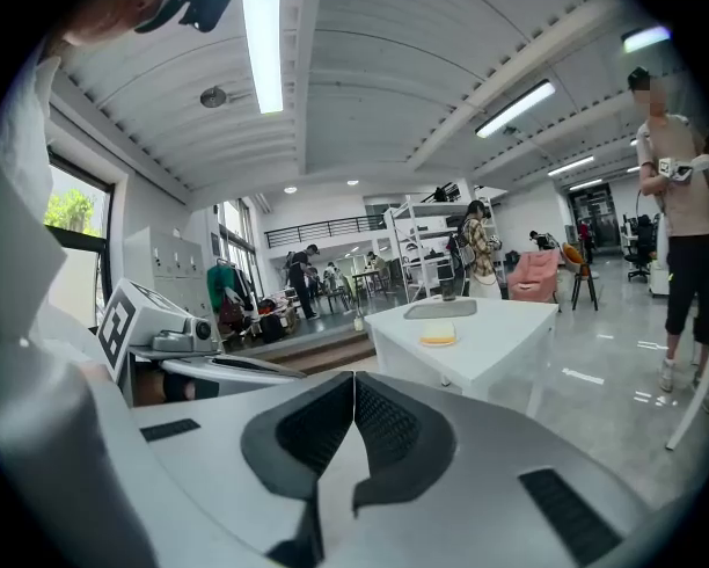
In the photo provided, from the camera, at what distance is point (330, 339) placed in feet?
8.643

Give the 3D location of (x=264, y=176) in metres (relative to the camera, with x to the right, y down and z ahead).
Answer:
(-1.415, -1.687, 2.340)

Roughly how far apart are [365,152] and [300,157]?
116.5cm

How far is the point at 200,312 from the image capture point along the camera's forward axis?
168.1 cm

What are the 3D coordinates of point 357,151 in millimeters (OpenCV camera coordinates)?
(40, -2209, 2511)

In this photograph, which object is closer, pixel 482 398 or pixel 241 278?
pixel 482 398

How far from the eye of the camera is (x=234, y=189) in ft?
7.445

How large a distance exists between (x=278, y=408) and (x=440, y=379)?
66.51 inches

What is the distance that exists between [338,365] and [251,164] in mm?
3201

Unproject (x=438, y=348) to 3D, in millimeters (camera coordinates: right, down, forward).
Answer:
(272, 208, 514)

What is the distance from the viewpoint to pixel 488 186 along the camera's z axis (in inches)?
152.15

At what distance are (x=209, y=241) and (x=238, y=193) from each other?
4.523 ft

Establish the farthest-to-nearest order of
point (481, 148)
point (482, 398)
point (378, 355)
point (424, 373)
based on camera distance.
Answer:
point (481, 148) → point (424, 373) → point (378, 355) → point (482, 398)

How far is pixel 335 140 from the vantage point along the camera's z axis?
2.180 meters

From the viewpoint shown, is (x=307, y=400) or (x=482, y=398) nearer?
(x=307, y=400)

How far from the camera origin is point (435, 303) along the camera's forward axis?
3.424 feet

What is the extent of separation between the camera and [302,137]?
1697mm

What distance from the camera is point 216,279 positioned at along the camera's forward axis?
8.535 ft

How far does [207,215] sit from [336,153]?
2885 mm

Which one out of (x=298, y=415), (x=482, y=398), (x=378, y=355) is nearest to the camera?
(x=298, y=415)

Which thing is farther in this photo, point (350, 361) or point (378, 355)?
point (350, 361)

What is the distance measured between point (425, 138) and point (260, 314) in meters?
4.295

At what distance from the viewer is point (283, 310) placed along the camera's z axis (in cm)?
330.2
